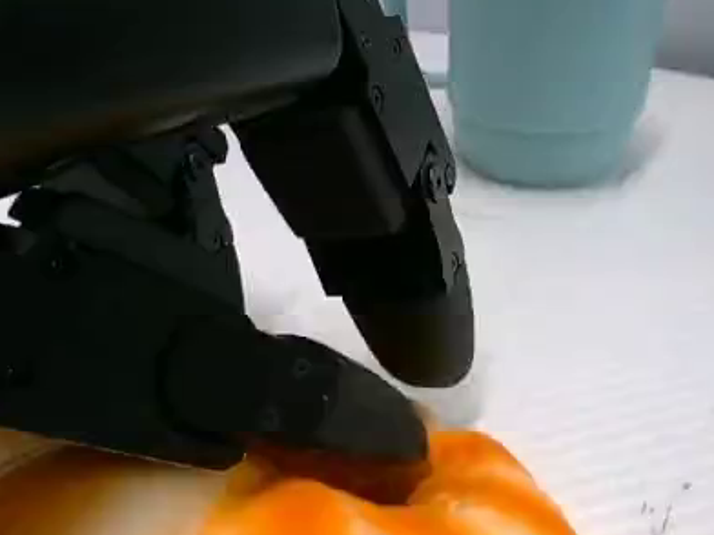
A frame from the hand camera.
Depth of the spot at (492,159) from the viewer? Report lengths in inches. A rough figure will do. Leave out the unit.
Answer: 11
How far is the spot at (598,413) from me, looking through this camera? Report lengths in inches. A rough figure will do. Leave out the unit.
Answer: 7
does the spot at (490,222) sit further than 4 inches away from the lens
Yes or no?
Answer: Yes
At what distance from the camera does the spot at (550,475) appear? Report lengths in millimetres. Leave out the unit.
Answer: 157
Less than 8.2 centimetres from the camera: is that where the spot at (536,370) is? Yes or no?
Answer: No
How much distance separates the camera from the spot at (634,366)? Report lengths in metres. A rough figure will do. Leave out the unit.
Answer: 0.18
